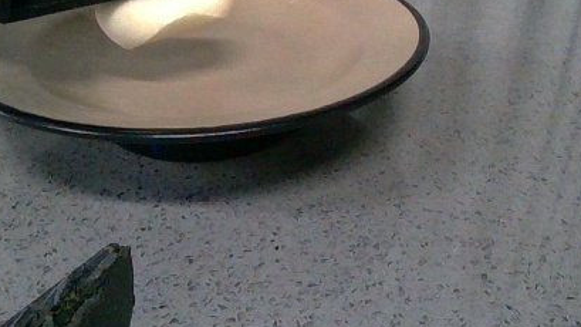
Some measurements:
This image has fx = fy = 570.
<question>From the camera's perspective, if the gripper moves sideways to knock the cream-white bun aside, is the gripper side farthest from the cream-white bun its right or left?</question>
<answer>right</answer>
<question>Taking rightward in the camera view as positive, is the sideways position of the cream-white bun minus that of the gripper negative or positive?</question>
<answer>negative</answer>
